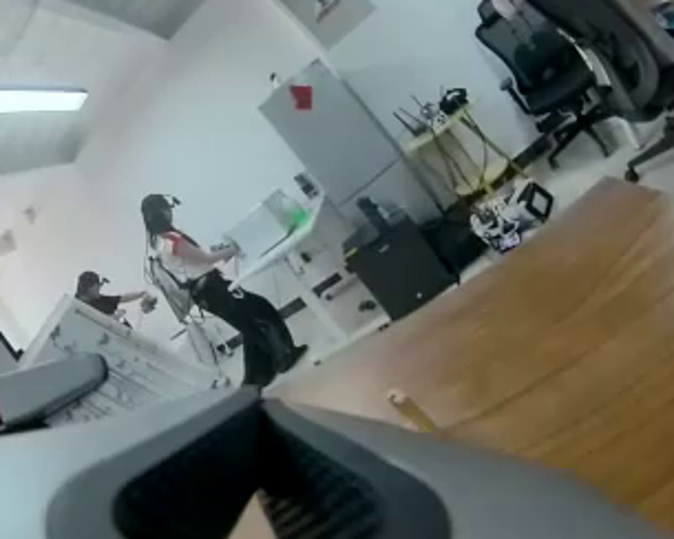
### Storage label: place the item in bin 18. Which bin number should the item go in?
Bin 18.

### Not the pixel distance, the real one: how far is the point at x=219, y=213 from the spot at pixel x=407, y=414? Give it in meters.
2.83m

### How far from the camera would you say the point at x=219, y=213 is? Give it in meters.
2.83m

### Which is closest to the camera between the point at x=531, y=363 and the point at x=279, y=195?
the point at x=531, y=363

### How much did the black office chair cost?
Can't tell from the photo.

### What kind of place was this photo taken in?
It's an indoor workspace with white walls, desks and office chairs.

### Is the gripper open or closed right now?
The gripper's jaws look open, with a gap between them.

